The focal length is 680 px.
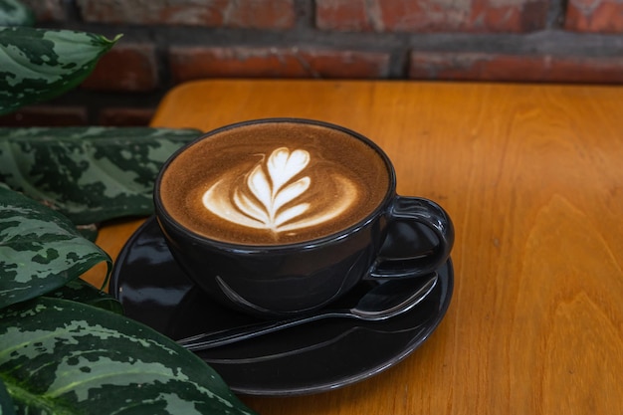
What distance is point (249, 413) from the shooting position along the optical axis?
1.08 ft

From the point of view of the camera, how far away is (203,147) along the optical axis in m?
0.49

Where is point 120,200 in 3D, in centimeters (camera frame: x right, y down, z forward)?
(-16, -1, 58)

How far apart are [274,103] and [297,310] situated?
348 millimetres

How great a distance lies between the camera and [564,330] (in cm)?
44

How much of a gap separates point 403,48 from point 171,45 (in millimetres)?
286

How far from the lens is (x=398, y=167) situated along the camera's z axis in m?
0.62

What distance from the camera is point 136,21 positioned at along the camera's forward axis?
0.83 metres

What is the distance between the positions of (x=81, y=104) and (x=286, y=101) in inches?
13.7

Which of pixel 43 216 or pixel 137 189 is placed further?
pixel 137 189

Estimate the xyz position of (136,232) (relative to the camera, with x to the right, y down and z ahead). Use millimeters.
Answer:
(-132, 19, 518)

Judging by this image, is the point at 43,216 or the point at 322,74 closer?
the point at 43,216

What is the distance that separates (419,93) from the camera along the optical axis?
0.73 metres

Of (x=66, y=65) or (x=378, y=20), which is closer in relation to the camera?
(x=66, y=65)

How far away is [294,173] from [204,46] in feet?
1.39

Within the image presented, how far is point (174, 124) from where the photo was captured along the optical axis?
0.70 metres

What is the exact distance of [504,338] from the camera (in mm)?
438

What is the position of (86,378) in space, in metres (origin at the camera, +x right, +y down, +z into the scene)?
(-0.11, 0.08, 0.33)

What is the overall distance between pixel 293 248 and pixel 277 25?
1.61 ft

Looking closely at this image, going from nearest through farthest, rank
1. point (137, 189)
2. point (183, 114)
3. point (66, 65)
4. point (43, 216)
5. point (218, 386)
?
point (218, 386), point (43, 216), point (66, 65), point (137, 189), point (183, 114)

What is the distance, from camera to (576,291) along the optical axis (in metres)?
0.47

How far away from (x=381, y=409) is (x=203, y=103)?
432mm

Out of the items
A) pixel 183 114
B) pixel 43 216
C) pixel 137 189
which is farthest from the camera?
pixel 183 114
